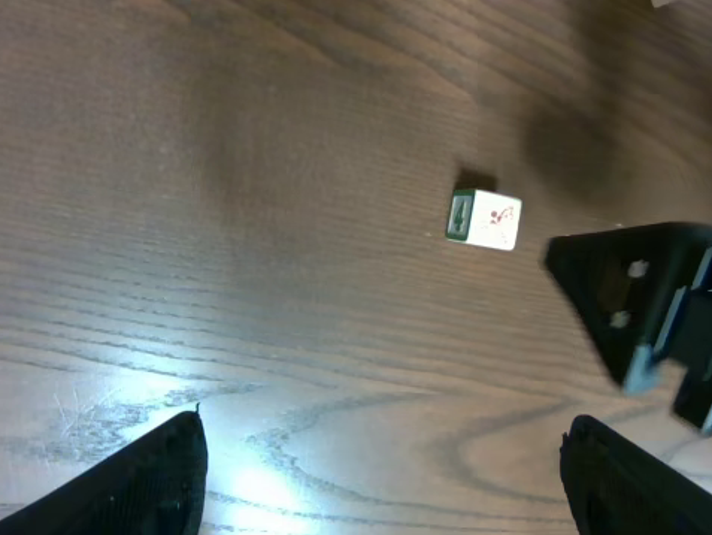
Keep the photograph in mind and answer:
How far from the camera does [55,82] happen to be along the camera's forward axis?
23.2cm

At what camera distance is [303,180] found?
267 millimetres

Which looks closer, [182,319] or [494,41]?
[182,319]

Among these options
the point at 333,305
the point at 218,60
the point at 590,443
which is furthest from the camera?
the point at 333,305

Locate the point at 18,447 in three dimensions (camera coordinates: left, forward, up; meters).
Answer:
(0.166, 0.246, -0.089)

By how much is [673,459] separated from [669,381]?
66mm

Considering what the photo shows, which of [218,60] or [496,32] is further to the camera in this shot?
[496,32]

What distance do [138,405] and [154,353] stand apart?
0.029 m

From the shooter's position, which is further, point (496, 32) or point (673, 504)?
point (496, 32)

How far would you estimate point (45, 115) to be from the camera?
0.764 ft

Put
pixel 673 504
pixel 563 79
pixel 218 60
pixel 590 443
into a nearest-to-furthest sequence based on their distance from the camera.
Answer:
pixel 673 504 → pixel 590 443 → pixel 218 60 → pixel 563 79

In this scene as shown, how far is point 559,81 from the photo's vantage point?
301 mm

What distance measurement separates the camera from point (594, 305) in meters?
0.189

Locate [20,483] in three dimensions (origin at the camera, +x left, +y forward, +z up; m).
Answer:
(0.166, 0.248, -0.107)

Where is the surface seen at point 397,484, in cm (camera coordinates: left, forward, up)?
(-2.7, 30.4, -13.7)

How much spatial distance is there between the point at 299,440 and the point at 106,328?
12.0 centimetres

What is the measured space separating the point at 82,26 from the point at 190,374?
17.7 cm

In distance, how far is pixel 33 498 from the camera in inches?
9.88

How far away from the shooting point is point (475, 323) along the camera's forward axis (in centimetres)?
30.5

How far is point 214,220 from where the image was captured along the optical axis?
258 mm

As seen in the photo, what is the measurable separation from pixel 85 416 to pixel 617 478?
257 millimetres

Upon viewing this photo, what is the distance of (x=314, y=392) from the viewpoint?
0.926 ft

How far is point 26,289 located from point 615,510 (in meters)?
0.260
